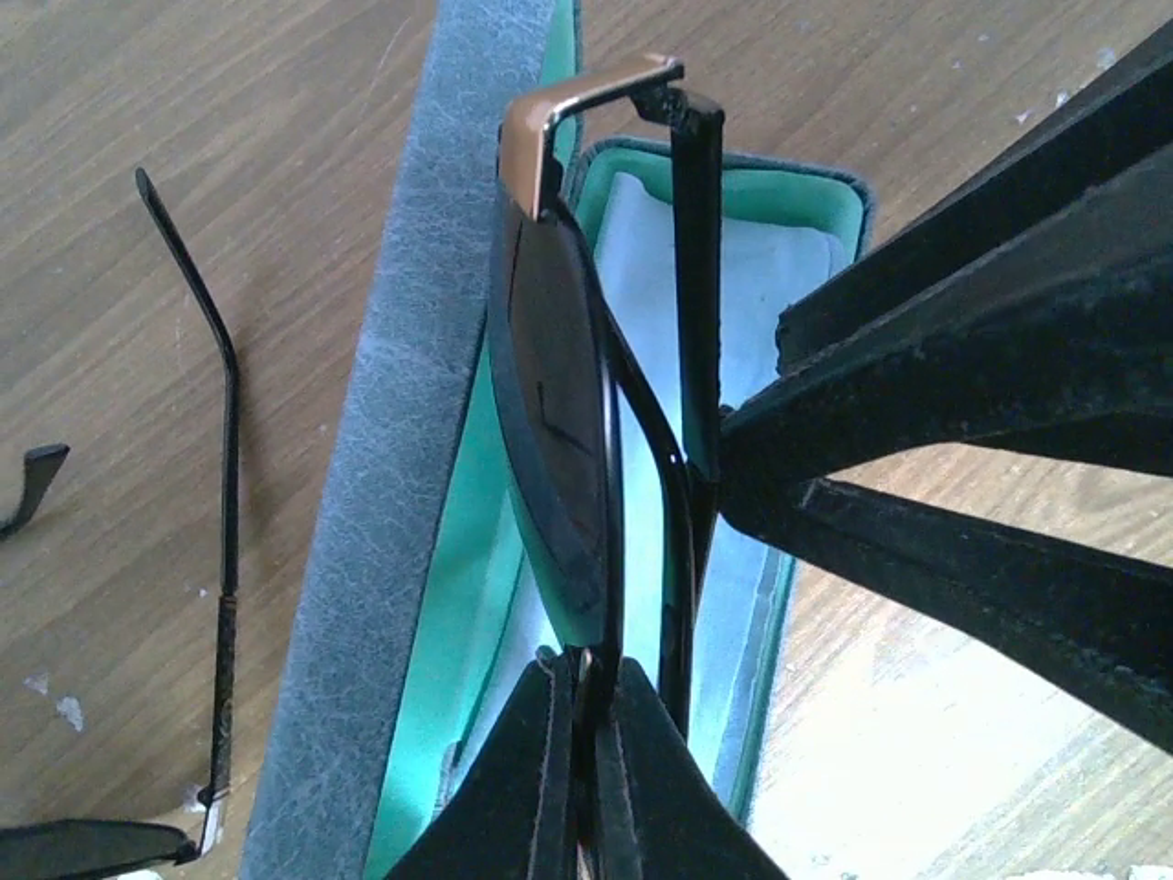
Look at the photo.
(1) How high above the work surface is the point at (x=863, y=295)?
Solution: 83 millimetres.
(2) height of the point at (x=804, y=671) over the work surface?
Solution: 0 millimetres.
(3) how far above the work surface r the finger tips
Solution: 81 millimetres.
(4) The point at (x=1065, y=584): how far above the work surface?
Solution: 105 millimetres.
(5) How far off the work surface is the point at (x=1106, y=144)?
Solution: 107 millimetres.
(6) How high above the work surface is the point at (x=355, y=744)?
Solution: 86 millimetres.
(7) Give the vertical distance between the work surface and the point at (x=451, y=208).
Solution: 82 millimetres.
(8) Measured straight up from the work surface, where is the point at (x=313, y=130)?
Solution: 0 millimetres.
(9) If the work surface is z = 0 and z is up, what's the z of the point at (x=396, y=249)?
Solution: 82 millimetres.
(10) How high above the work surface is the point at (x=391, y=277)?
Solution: 83 millimetres.
